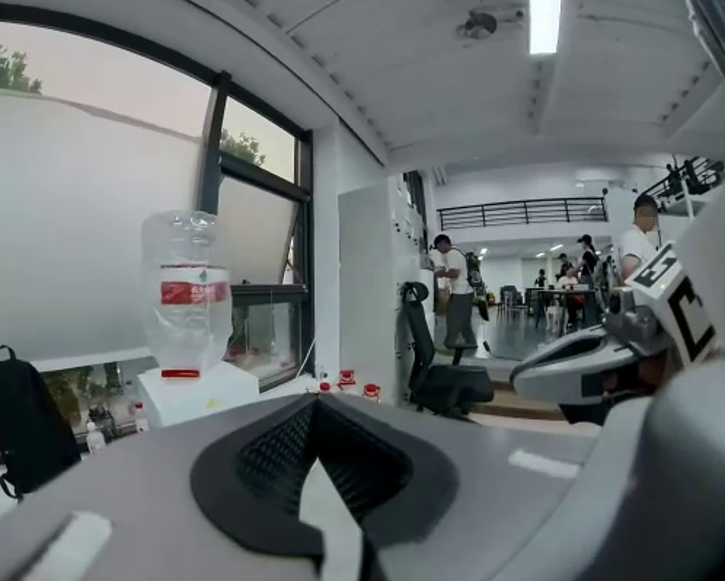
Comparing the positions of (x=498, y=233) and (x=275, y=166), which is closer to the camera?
(x=275, y=166)

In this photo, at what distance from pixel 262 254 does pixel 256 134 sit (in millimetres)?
949

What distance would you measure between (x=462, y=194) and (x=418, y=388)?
7.265 m

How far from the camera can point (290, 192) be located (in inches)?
60.84

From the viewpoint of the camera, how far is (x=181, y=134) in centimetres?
81.4

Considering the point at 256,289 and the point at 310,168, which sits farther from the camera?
the point at 310,168

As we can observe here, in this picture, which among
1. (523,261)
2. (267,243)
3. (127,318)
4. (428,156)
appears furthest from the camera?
(523,261)

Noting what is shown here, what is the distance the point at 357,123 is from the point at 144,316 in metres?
2.347

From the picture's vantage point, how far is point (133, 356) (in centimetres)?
67.3

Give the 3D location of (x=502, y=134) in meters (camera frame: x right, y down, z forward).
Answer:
(1.694, -1.754, 2.086)

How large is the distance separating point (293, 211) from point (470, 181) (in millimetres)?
7160

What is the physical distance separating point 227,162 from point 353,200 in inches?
36.01

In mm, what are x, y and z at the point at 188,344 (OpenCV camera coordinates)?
(-429, 140, 435)

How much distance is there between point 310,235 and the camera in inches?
68.84

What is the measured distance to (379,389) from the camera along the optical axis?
4.315ft

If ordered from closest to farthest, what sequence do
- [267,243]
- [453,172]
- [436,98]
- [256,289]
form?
[256,289] < [267,243] < [436,98] < [453,172]

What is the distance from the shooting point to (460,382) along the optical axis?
4.535 ft

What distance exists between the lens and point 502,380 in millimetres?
1990

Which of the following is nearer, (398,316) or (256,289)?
(256,289)

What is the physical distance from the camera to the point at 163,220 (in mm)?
399

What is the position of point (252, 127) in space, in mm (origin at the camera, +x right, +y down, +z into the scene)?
(-778, -1250, 1288)

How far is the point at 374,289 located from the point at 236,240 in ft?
3.255

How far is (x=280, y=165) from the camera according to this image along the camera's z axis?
1579 millimetres
